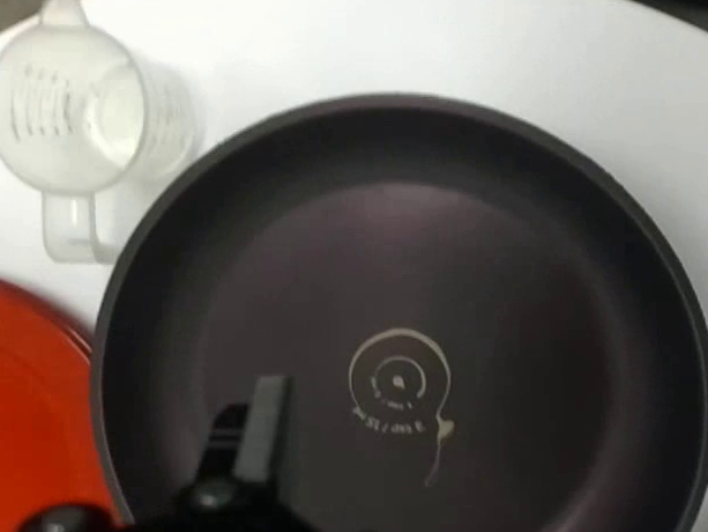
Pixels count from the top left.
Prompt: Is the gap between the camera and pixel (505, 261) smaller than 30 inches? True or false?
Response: true

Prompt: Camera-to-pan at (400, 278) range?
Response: Somewhere near 18.3 inches.

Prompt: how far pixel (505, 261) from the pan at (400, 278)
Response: About 2.3 inches.

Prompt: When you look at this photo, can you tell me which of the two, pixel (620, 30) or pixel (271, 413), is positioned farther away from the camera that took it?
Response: That would be pixel (620, 30).

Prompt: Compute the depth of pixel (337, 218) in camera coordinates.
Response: I'd say 18.4 inches.

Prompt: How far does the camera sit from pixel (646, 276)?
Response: Maybe 15.8 inches.

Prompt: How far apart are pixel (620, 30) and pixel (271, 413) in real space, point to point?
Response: Straight line: 14.5 inches.

